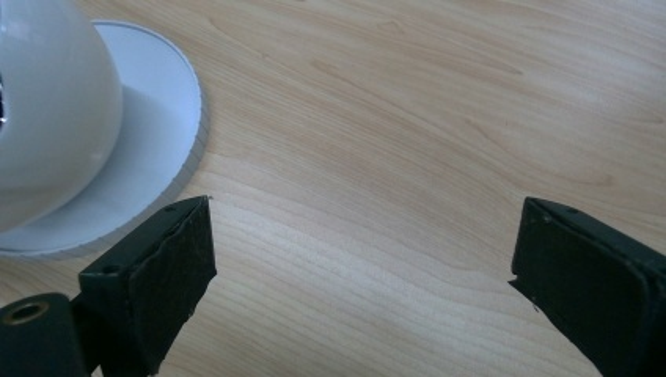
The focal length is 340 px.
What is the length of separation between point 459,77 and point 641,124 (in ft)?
0.418

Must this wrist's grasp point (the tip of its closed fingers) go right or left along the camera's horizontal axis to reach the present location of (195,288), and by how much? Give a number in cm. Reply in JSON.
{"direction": "left", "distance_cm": 4.2}

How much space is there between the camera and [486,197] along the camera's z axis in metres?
0.214

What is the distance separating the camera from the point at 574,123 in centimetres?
23.4

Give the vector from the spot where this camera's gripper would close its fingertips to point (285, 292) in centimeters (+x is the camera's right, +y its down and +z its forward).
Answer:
(-3.5, 5.2, 7.7)

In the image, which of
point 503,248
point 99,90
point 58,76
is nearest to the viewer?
point 58,76

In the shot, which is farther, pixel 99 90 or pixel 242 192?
pixel 242 192

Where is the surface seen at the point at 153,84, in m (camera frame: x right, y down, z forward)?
(-0.118, -0.069, 0.224)

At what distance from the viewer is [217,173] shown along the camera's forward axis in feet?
0.707

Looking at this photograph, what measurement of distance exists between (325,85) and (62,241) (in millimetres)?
185

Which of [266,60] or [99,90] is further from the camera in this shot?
[266,60]

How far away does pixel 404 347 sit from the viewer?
0.181 metres

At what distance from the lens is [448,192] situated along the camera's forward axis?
214 millimetres

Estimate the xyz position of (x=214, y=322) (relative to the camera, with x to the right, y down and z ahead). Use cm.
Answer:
(-6.4, 7.3, 18.3)

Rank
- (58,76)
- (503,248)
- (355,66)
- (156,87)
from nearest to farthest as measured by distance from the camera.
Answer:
1. (58,76)
2. (503,248)
3. (156,87)
4. (355,66)

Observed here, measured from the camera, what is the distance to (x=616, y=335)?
0.064 metres

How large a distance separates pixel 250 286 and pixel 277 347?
0.116 ft

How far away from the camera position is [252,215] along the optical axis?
205 mm

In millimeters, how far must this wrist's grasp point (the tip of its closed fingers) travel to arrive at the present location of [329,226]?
94

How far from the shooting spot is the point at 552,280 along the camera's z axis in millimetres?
79

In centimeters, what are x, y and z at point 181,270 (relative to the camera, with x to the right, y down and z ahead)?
(-3.4, 1.9, 7.7)

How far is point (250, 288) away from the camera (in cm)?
19.0

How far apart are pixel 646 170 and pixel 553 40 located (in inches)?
4.55

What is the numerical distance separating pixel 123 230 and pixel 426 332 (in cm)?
17.8

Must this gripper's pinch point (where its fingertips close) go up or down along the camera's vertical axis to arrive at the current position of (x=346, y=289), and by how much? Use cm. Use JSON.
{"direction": "down", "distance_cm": 5.0}

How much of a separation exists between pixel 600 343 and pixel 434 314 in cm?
12.6
